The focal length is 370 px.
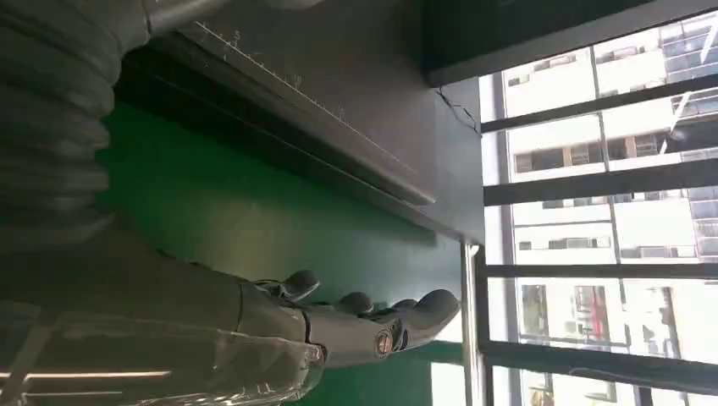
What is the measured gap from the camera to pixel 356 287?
412 mm

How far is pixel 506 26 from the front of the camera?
14.17 inches

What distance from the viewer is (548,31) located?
0.337 m

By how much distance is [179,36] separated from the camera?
17.4 centimetres

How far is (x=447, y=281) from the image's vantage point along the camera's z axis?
67.0 cm
